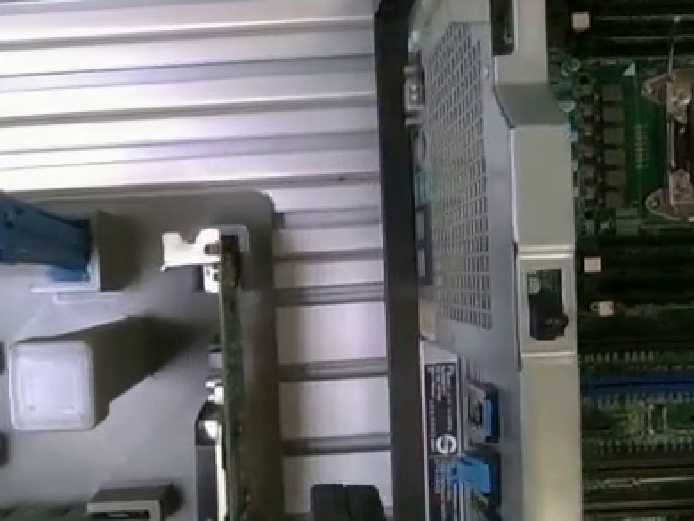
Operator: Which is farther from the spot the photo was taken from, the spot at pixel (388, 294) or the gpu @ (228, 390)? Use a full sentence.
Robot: Looking at the spot at pixel (388, 294) and the gpu @ (228, 390), the one further back is the spot at pixel (388, 294).
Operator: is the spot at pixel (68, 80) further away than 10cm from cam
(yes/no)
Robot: Yes.
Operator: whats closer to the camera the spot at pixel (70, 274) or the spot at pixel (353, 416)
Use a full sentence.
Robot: Of the spot at pixel (70, 274) and the spot at pixel (353, 416), the lower depth value goes to the spot at pixel (70, 274).
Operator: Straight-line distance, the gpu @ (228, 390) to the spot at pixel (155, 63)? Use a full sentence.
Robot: Between the gpu @ (228, 390) and the spot at pixel (155, 63), the distance is 18.3cm.
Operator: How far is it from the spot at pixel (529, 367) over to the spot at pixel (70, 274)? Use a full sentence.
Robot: The spot at pixel (529, 367) and the spot at pixel (70, 274) are 21.3cm apart.
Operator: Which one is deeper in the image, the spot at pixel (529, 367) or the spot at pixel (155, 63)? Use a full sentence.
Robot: Between the spot at pixel (155, 63) and the spot at pixel (529, 367), the one lying at greater depth is the spot at pixel (155, 63).
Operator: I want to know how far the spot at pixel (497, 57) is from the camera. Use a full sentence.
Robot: The distance between the lens and the spot at pixel (497, 57) is 21.5cm.
